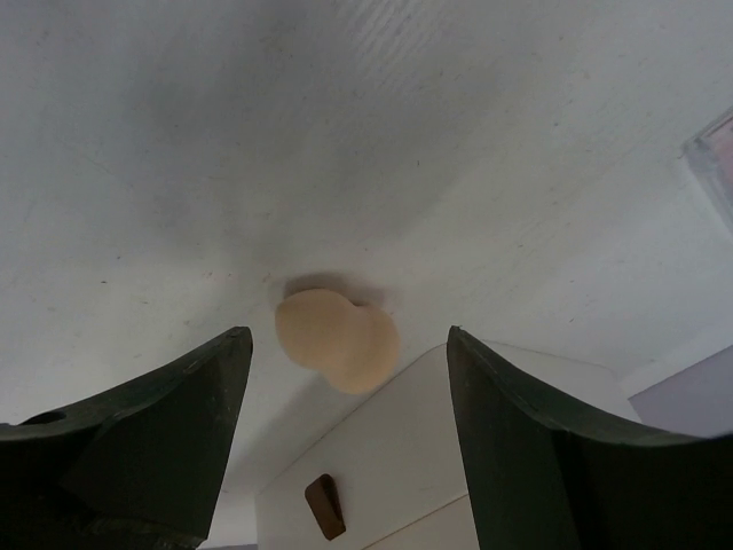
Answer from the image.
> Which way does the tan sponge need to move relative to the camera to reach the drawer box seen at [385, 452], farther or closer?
farther
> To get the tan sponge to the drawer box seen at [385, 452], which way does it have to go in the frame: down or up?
down
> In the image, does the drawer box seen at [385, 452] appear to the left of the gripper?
no
